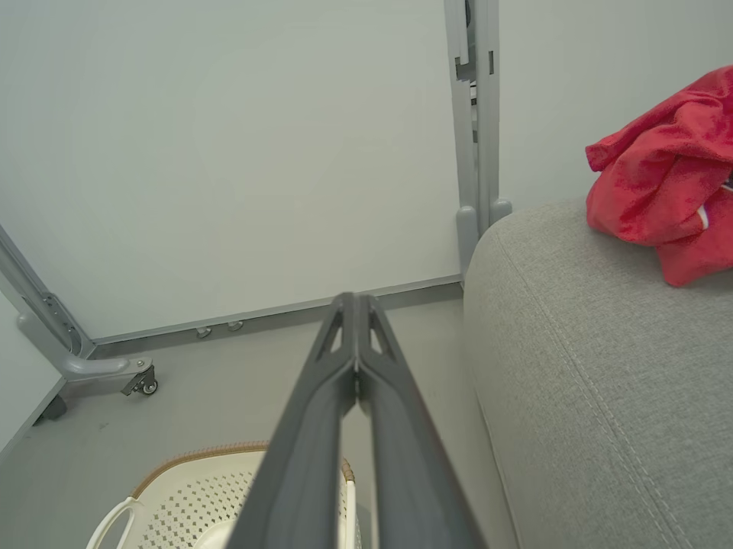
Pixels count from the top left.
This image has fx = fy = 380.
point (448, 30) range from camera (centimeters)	59.0
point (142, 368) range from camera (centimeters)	78.0
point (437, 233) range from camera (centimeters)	77.7
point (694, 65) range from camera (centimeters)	62.4
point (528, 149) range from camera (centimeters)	69.2
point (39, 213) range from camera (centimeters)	71.1
